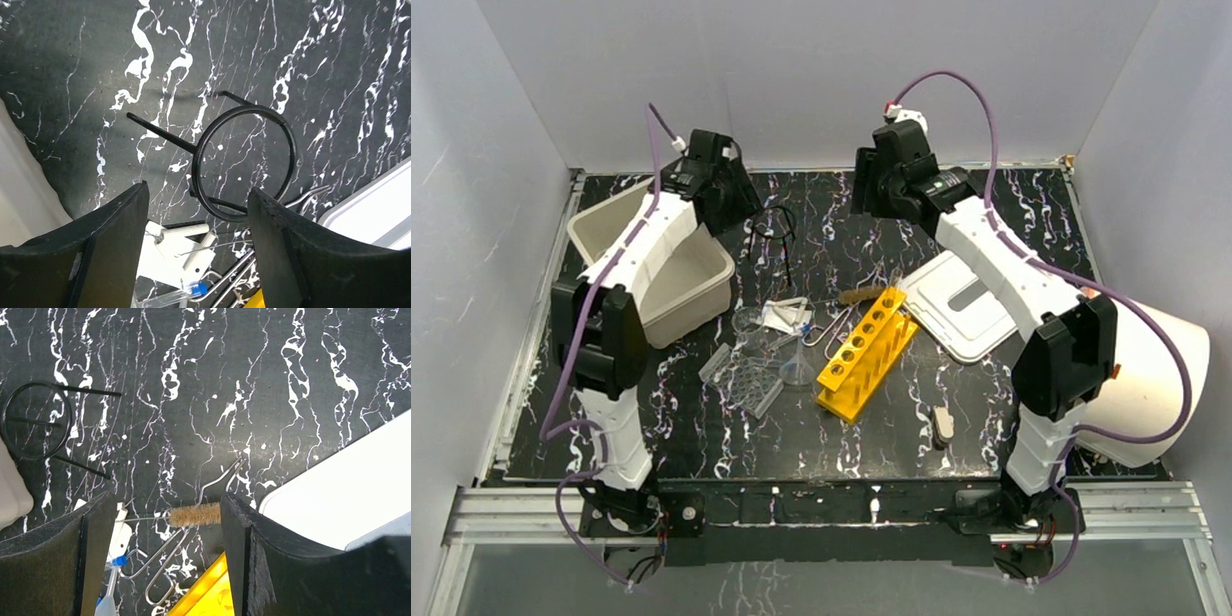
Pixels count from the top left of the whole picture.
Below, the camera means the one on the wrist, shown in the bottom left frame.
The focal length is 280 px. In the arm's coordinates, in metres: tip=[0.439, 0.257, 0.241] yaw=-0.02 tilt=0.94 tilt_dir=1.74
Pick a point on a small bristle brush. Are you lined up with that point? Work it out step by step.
Small bristle brush: pixel (195, 515)
Going straight down, the gripper lands at: (214, 484)
Error right in the picture ≈ -0.022 m
Error up in the picture ≈ -0.037 m
Picture right, in the arm's axes = (cos(yaw), sin(yaw)) = (cos(-0.02), sin(-0.02)) = (1.000, -0.020)
Picture up, in the arm's axes = (-sin(yaw), cos(yaw)) = (0.020, 1.000)
Move = error right × picture right + error up × picture up = -0.022 × (1.000, -0.020) + (-0.037) × (0.020, 1.000) = (-0.023, -0.037) m
Goal = tip + move = (0.439, 0.257) + (-0.023, -0.037) = (0.416, 0.220) m
Length of the move = √((-0.023)² + (-0.037)²) = 0.044 m
Lined up (within 0.02 m)? 0.044 ≥ 0.02, so no
